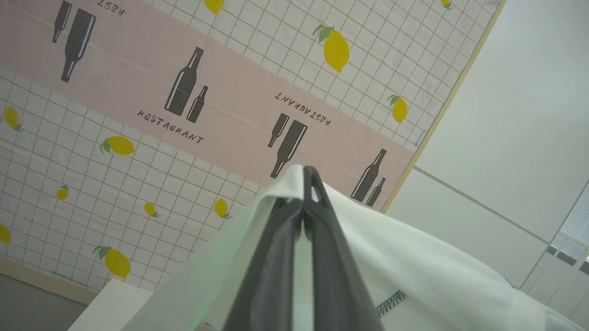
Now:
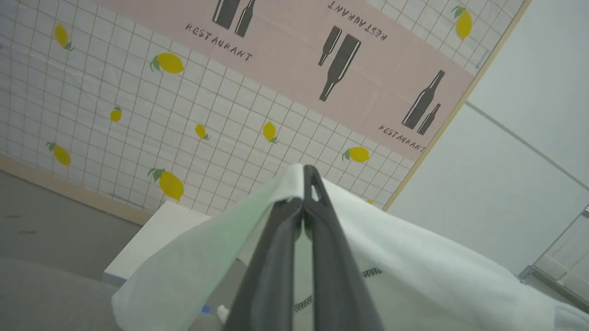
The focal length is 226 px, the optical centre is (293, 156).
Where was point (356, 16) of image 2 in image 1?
[301, 105]
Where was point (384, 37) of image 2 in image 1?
[327, 122]
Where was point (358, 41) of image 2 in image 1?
[304, 126]
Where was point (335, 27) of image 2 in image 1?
[282, 114]
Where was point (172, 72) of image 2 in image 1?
[122, 154]
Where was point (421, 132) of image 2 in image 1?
[370, 204]
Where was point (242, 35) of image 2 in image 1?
[193, 121]
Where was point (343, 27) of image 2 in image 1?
[290, 114]
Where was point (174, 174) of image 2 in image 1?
[120, 251]
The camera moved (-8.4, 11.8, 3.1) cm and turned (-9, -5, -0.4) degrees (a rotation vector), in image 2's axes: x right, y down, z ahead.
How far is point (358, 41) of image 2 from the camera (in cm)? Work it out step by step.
Match in image 1: (304, 126)
Lens distortion: small
Corrected for the turn = (304, 126) rotated by (9, 5, 0.4) degrees = (325, 89)
Shift in y = 89 − 41 = 48 px
Pixels from centre = 89 − 156 = -67 px
Depth = (focal length × move down − pixels from centre × move ahead) ÷ shift = (226 × 11.8 − (-67) × 3.1) ÷ 48 = (2666.8 − (-207.7)) ÷ 48 = 2874.5 ÷ 48 = 59.9 cm
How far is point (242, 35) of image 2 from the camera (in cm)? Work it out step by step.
Match in image 1: (193, 121)
Lens distortion: small
Corrected for the turn = (193, 121) rotated by (9, 5, 0.4) degrees = (213, 85)
Shift in y = 85 − 35 = 50 px
Pixels from centre = 85 − 156 = -71 px
Depth = (focal length × move down − pixels from centre × move ahead) ÷ shift = (226 × 11.8 − (-71) × 3.1) ÷ 50 = (2666.8 − (-220.1)) ÷ 50 = 2886.9 ÷ 50 = 57.7 cm
